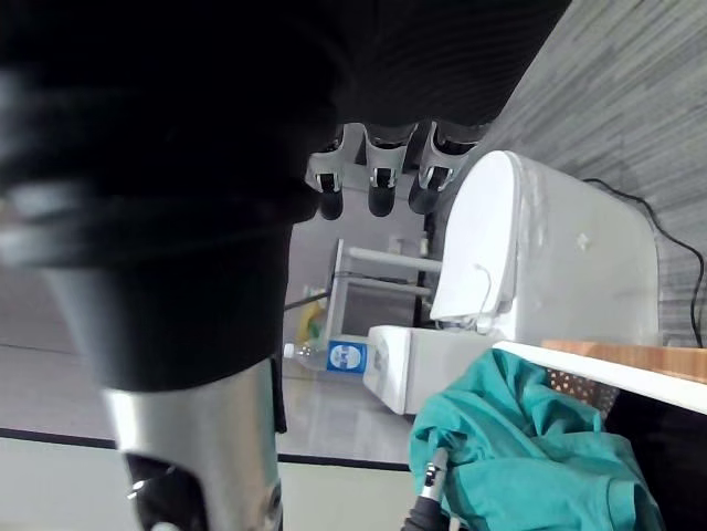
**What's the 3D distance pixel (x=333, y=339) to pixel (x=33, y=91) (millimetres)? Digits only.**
764

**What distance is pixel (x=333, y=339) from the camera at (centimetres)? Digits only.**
79

